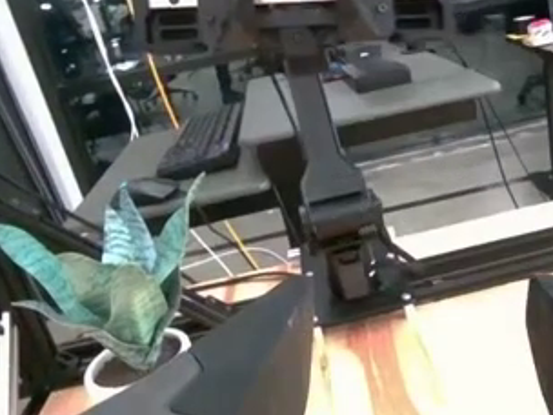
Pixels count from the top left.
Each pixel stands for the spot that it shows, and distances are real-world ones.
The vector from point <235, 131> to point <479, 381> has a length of 802mm.
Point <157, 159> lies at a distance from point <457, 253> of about 716mm.
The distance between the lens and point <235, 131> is 1204mm.
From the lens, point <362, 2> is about 345mm away.
